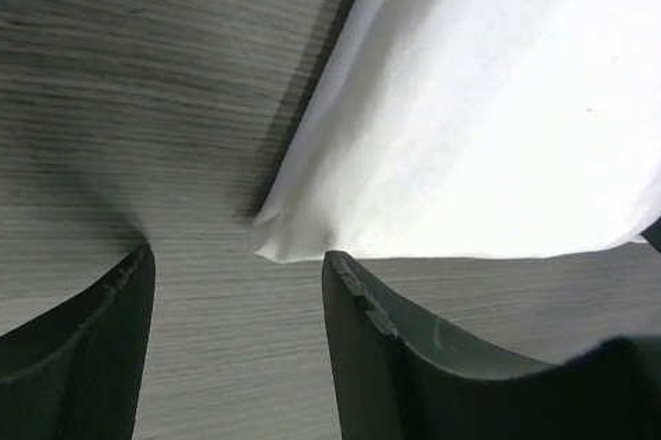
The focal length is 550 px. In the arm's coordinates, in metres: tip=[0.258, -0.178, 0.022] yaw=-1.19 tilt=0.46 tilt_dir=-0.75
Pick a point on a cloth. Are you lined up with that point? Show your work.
Cloth: pixel (500, 110)
Spot straight below the gripper: (227, 232)
Offset right in the picture ~ 0.075 m
Offset up in the picture ~ 0.031 m
Picture right, in the arm's axes = (cos(yaw), sin(yaw)) = (cos(-1.19), sin(-1.19)) = (0.372, -0.928)
Picture up, in the arm's axes = (-sin(yaw), cos(yaw)) = (0.928, 0.372)
Move = offset right * picture right + offset up * picture up = 0.075 * (0.372, -0.928) + 0.031 * (0.928, 0.372) = (0.057, -0.058) m
Goal = tip + move = (0.258, -0.178) + (0.057, -0.058) = (0.315, -0.236) m
Length of the move = sqrt(0.057**2 + (-0.058)**2) = 0.081 m
Lined up (within 0.02 m)? 0.081 >= 0.02, so no
